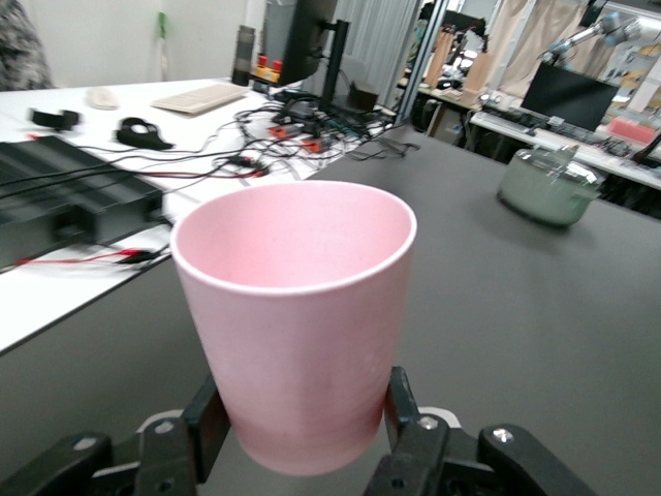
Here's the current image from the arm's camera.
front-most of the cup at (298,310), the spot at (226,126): The cup at (298,310)
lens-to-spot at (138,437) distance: 118 mm
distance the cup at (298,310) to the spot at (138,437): 73 mm
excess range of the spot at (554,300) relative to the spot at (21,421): 416 mm
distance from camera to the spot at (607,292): 837 mm
